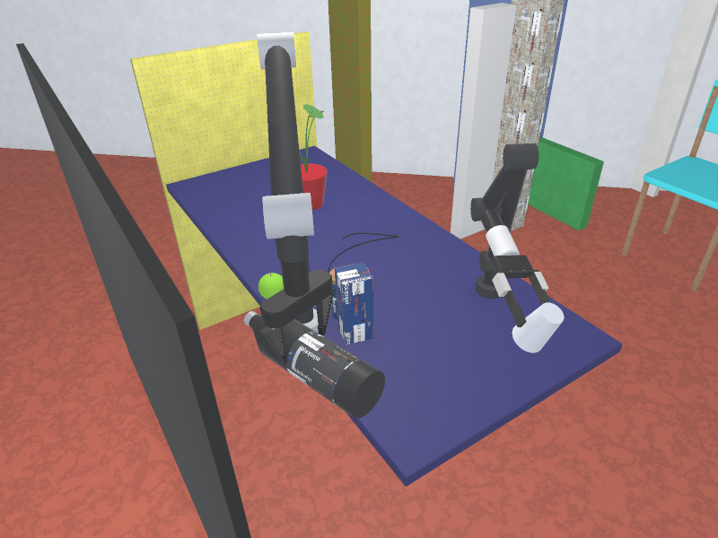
Prompt: Which one is more in the foreground, the bottle at column 324, row 367 or the box at column 354, row 302? Tell me briefly.
Response: the bottle

Prompt: Which one is more in the foreground, the point at column 28, row 57 or the cup at column 538, row 327? Tell me briefly.
Response: the cup at column 538, row 327

Prompt: Which one is more in the foreground, the point at column 600, row 505 or the point at column 483, row 269? Tell me briefly.
Response: the point at column 483, row 269

Prompt: Which one is more in the foreground, the point at column 310, row 186 or the point at column 264, row 169? Tell me briefly.
Response: the point at column 310, row 186

Prompt: Which one is more in the foreground, the point at column 161, row 163 or the point at column 517, row 329? Tell me briefly.
Response: the point at column 517, row 329

